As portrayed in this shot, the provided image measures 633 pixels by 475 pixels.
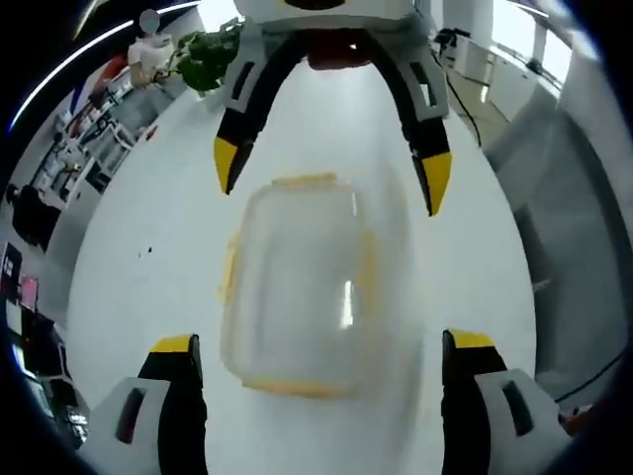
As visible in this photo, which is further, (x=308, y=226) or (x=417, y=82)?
(x=308, y=226)

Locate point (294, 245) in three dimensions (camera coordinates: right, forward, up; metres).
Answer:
(-0.032, 0.245, -0.008)

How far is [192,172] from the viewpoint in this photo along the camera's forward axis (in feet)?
1.163

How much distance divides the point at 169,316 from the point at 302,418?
0.221m

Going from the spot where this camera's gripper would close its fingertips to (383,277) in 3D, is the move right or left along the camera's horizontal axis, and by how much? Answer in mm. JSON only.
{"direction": "right", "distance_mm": 67}

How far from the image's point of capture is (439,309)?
18.7 cm

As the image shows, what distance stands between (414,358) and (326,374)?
3.51 inches

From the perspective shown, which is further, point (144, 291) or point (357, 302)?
point (144, 291)

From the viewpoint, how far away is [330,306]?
0.682 ft

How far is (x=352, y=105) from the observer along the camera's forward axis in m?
0.374

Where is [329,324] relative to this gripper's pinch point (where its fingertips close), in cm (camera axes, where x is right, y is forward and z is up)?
(1.1, 7.6, -3.6)

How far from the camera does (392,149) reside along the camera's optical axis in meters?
0.296

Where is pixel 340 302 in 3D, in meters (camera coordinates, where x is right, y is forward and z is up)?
(0.019, 0.209, -0.065)

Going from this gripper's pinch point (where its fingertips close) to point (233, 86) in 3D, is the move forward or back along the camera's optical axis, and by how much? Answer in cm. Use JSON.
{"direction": "back", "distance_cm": 3.3}

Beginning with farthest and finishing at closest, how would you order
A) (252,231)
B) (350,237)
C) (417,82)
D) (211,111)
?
(211,111) → (252,231) → (350,237) → (417,82)

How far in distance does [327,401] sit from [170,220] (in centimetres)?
36.8

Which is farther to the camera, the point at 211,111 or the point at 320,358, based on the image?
the point at 211,111

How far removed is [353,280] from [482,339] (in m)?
0.152

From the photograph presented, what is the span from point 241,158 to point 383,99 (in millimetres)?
404

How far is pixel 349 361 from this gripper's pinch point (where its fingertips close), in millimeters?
94

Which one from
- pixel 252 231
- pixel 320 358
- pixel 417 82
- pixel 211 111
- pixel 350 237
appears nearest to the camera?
pixel 417 82

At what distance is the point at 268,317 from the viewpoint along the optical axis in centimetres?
21.1

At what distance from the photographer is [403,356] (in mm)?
173

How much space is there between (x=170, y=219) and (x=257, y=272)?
22.3 cm

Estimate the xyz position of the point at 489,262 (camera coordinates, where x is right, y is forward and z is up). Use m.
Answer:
(0.205, 0.196, -0.029)

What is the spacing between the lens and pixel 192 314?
22.3cm

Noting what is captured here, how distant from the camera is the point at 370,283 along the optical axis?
21.2cm
